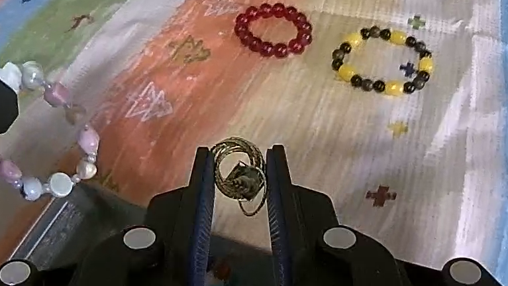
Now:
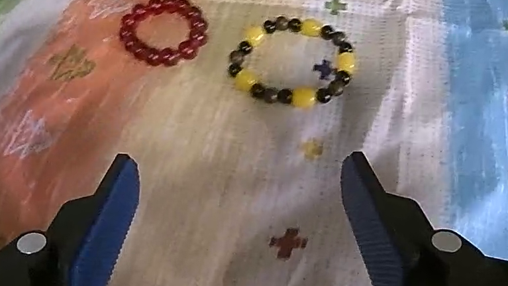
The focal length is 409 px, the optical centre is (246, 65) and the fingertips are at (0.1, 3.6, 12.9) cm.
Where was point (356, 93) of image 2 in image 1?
[433, 89]
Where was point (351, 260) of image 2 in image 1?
[431, 209]
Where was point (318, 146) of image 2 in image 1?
[404, 127]
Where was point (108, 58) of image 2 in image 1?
[223, 47]
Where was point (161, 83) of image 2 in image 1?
[274, 70]
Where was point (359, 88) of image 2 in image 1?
[436, 85]
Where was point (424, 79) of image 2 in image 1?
[485, 83]
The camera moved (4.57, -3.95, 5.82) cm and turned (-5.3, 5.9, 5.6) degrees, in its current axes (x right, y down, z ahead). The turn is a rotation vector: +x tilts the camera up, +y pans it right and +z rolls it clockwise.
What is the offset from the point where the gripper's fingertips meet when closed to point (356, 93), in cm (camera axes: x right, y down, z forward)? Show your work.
Same point in image 1: (433, 89)
Lens distortion: significant, but it mostly cancels in the depth
Without the rotation = (433, 89) rotated by (5.3, -5.9, -5.6) degrees = (384, 35)
Disparity in y = 35 - 93 = -58 px
Pixels from centre = 35 - 65 = -30 px
Depth = (focal length · move down - pixels from centre · move ahead) / disparity = (409 · (-3.95) - (-30) · 5.82) / (-58) = (-1615.55 - (-174.6)) / (-58) = -1440.95 / (-58) = 24.8 cm
Right of the camera ≈ 6.9 cm
Down from the camera ≈ 1.8 cm
Offset = (right, down, depth) - fingertips = (6.9, 1.8, 24.8) - (0.1, 3.6, 12.9) = (6.8, -1.8, 11.9) cm
Would the fingertips close on that exact spot? no
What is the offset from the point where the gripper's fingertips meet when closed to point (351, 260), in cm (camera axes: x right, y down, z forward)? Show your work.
Same point in image 1: (431, 209)
Lens distortion: significant, but it mostly cancels in the depth
Without the rotation = (431, 209) rotated by (5.3, -5.9, -5.6) degrees = (389, 148)
Disparity in y = 148 - 260 = -112 px
Pixels from centre = 148 - 65 = 83 px
Depth = (focal length · move down - pixels from centre · move ahead) / disparity = (409 · (-3.95) - 83 · 5.82) / (-112) = (-1615.55 - 483.06) / (-112) = -2098.61 / (-112) = 18.7 cm
Right of the camera ≈ 5.4 cm
Down from the camera ≈ 9.9 cm
Offset = (right, down, depth) - fingertips = (5.4, 9.9, 18.7) - (0.1, 3.6, 12.9) = (5.3, 6.3, 5.8) cm
Would the fingertips close on that exact spot? no
